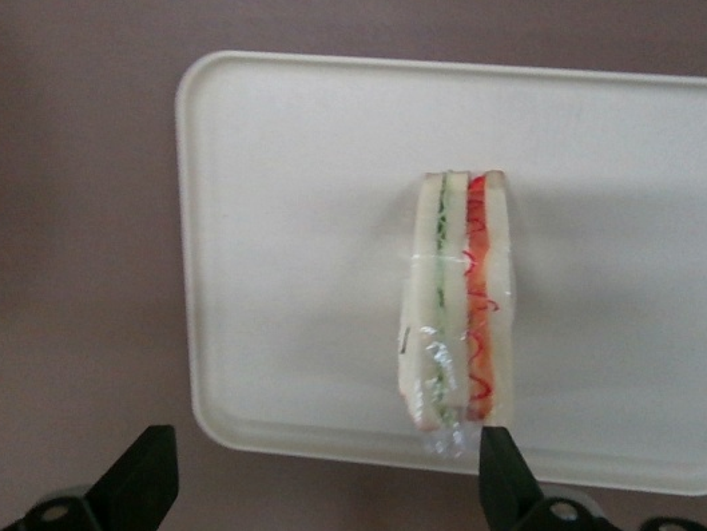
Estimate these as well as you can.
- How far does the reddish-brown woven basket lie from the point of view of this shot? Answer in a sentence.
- No reddish-brown woven basket in view, so I can't say.
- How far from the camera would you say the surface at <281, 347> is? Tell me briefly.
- 14.0 inches, roughly.
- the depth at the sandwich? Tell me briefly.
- Somewhere near 9.7 inches.
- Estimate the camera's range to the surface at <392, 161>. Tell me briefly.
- Estimated at 12.2 inches.
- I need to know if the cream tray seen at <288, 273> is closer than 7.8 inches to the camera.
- Nope
